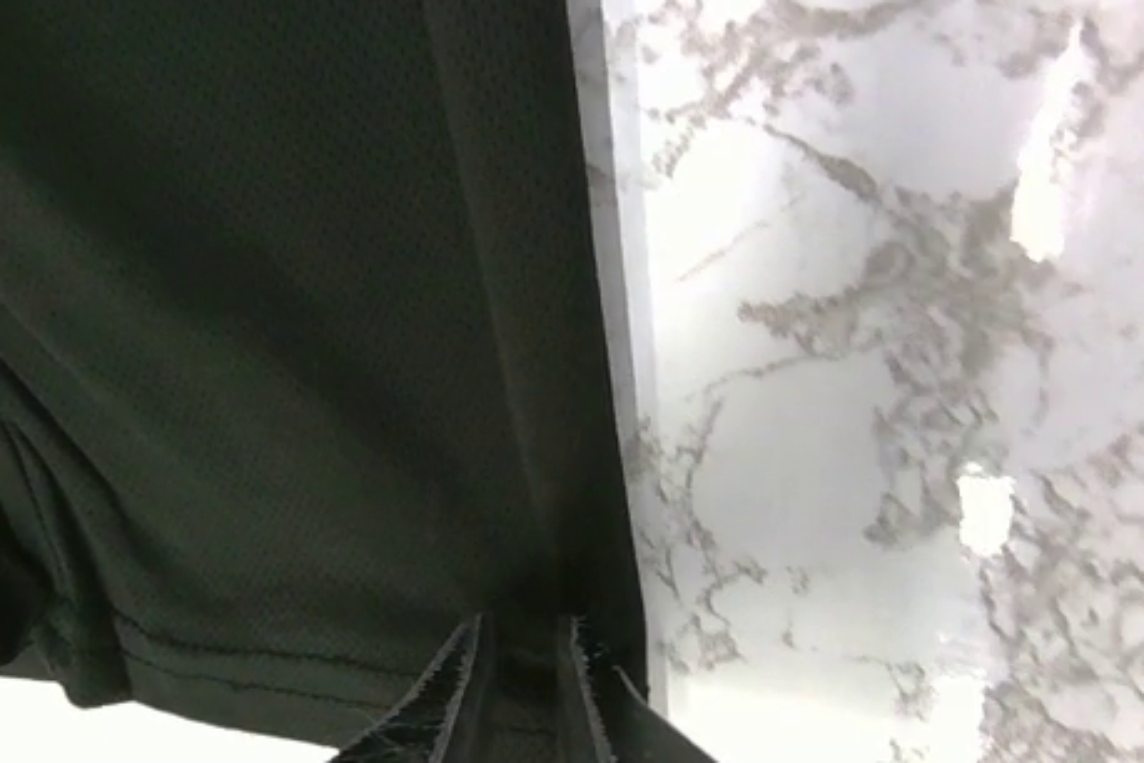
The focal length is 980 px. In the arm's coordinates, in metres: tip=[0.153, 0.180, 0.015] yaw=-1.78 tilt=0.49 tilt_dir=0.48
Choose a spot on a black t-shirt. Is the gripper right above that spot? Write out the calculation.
Black t-shirt: at (178, 355)
Going straight down, the gripper lands at: (529, 634)
Offset right in the image ≈ -0.054 m
Offset up in the image ≈ 0.041 m
Image right, in the arm's axes = (cos(yaw), sin(yaw)) = (cos(-1.78), sin(-1.78)) = (-0.208, -0.978)
Image up, in the arm's axes = (-sin(yaw), cos(yaw)) = (0.978, -0.208)
Move = offset right · image right + offset up · image up = -0.054 · (-0.208, -0.978) + 0.041 · (0.978, -0.208) = (0.051, 0.044) m
New position = tip + move = (0.153, 0.180) + (0.051, 0.044) = (0.204, 0.224) m
Length of the move = √(0.051² + 0.044²) = 0.067 m
Lined up (within 0.02 m)? 0.067 ≥ 0.02, so no
